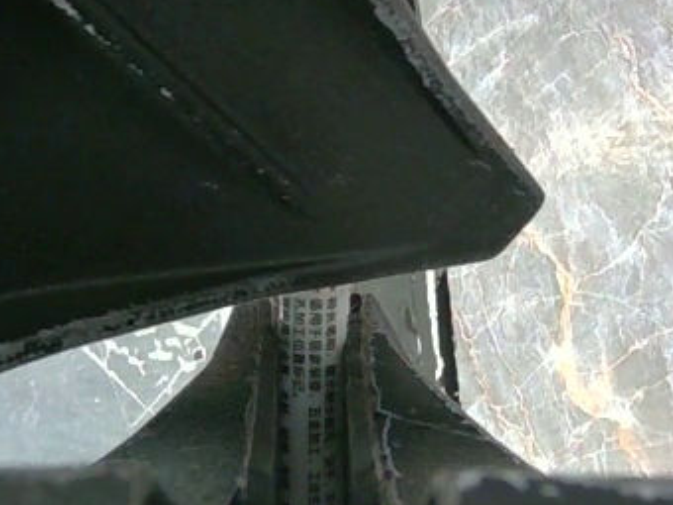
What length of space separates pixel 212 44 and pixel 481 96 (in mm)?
241

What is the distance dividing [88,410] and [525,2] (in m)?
0.338

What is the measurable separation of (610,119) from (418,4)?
9.8 centimetres

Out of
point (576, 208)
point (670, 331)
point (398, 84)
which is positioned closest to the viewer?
point (398, 84)

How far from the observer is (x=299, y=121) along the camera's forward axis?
0.320 feet

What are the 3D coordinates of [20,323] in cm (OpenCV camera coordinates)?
(-3.4, 0.8, 9.1)

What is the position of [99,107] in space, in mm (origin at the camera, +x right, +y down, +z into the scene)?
(-24, -15, 86)

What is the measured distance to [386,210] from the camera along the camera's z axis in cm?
11.0

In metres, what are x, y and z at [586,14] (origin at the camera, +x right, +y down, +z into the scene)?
(0.085, -0.081, 0.287)

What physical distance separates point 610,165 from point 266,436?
0.728 feet

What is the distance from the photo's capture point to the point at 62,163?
3.46 inches

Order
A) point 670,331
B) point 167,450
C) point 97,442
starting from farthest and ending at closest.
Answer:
point 97,442
point 670,331
point 167,450

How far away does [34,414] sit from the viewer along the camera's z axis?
541 mm

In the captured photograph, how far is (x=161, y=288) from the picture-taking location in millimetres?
99

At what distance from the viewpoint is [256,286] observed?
0.344 feet

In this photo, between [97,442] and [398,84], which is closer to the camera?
[398,84]

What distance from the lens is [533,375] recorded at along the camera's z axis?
0.299 meters

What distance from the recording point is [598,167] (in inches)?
11.15

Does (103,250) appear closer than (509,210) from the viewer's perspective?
Yes

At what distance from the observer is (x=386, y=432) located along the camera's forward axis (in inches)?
3.39

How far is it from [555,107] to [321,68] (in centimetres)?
21.6

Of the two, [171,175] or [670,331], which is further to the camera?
[670,331]
